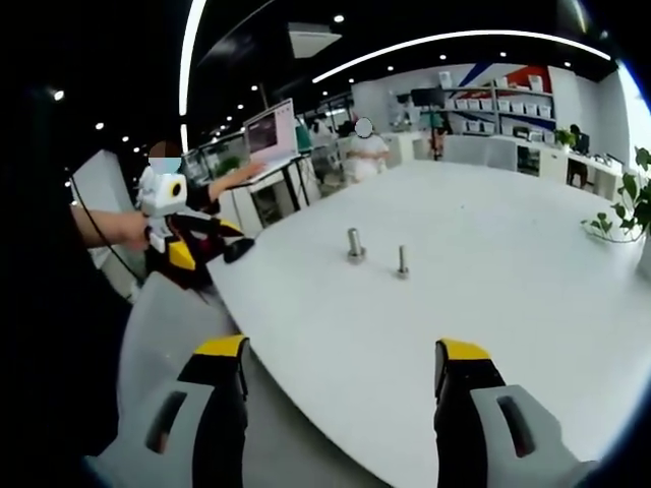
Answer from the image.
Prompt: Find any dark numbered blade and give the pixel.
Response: I can't spot any dark numbered blade.

Prompt: Locate a large bolt with one point.
Response: (355,244)

Prompt: What's the as-the-crow-flies distance from the small bolt at (403,266) to the spot at pixel (321,247), in m?
Response: Approximately 0.208m.

